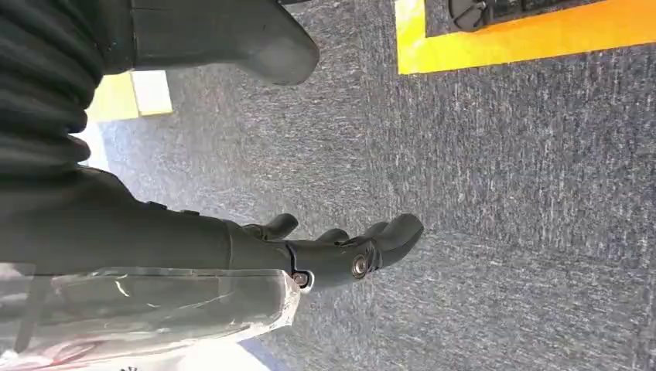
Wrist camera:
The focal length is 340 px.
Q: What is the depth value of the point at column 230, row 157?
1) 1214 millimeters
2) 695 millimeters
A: 1)
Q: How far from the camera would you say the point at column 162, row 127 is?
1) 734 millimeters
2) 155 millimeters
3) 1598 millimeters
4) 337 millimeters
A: 3)
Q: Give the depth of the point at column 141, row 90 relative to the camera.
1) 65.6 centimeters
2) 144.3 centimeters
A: 2)
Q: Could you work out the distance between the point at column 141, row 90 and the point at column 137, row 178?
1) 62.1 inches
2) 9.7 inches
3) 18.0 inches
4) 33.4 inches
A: 4)
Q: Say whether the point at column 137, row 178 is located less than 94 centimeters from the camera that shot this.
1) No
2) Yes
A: 1)
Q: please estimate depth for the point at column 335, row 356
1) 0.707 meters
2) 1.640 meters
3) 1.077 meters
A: 3)
